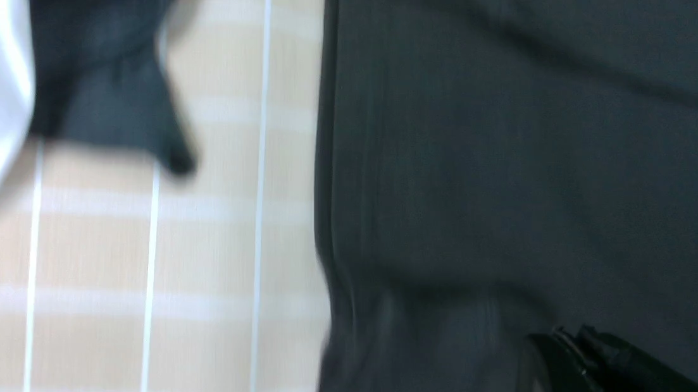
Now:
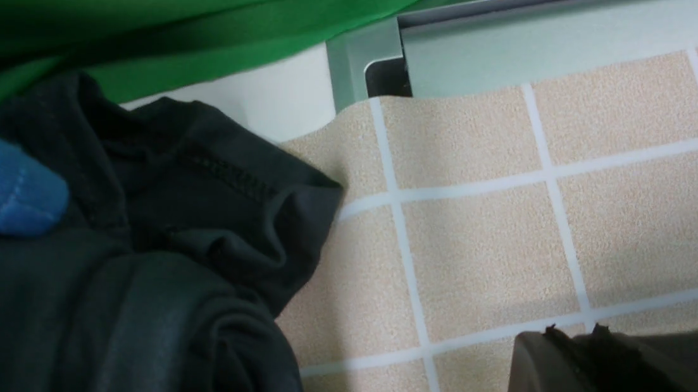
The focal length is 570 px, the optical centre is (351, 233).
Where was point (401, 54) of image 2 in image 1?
out of view
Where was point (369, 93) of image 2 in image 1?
out of view
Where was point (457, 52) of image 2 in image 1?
out of view
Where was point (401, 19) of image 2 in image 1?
out of view
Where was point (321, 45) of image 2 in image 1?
out of view
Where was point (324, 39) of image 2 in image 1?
out of view
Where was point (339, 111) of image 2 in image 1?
out of view
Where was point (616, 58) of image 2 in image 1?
out of view
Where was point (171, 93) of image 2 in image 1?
out of view
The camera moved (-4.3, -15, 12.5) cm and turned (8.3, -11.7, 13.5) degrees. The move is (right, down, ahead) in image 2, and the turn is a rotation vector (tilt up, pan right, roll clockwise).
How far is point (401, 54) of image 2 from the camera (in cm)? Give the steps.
Same point in image 1: out of view, so can't triangulate
Depth ≈ 16.9 cm
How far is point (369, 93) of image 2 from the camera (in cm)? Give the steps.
Same point in image 1: out of view, so can't triangulate
Depth ≈ 16.6 cm
